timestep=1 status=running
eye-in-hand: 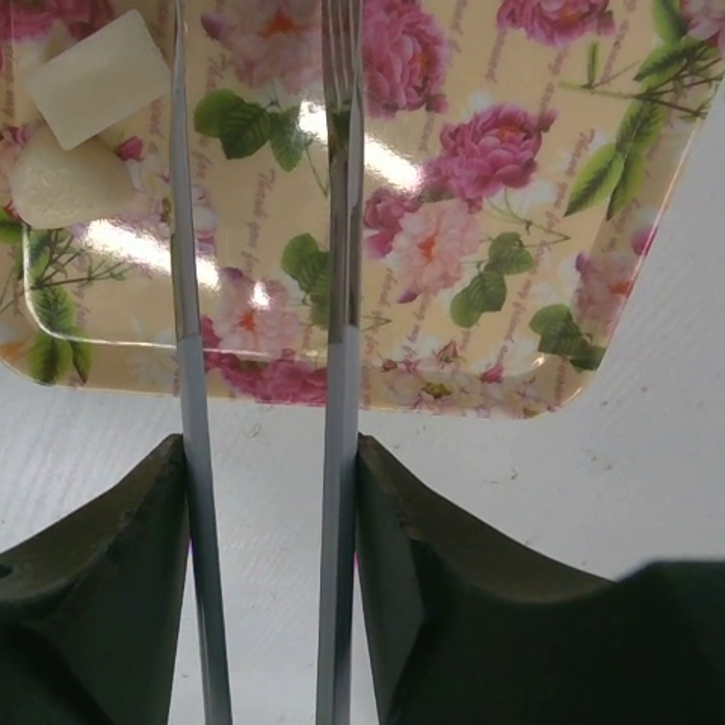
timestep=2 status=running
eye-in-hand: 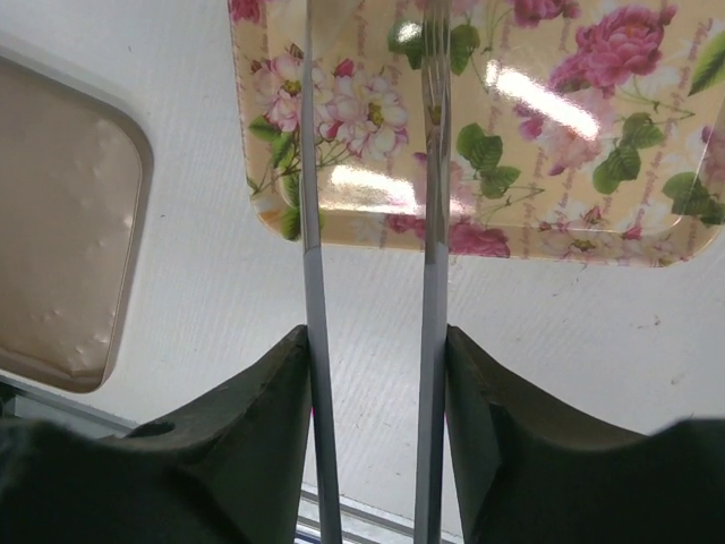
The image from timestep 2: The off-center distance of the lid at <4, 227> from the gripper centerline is 20.6 cm left.
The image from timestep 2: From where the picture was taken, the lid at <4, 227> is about 26.5 cm away.
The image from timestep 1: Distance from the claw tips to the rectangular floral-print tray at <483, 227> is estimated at 11.8 cm.
